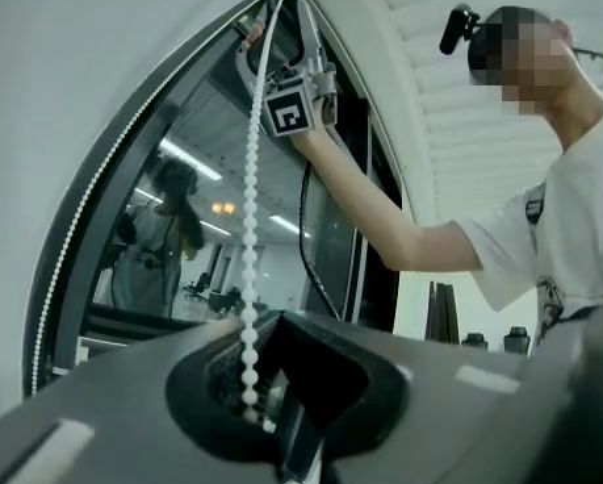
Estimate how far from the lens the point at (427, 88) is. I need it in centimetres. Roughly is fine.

105 cm

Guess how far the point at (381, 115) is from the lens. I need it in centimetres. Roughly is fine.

106 cm

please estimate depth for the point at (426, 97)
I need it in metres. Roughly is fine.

1.12 m

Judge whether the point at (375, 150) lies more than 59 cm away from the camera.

yes

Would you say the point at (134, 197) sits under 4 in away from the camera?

no

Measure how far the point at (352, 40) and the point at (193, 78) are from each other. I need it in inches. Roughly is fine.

37 in

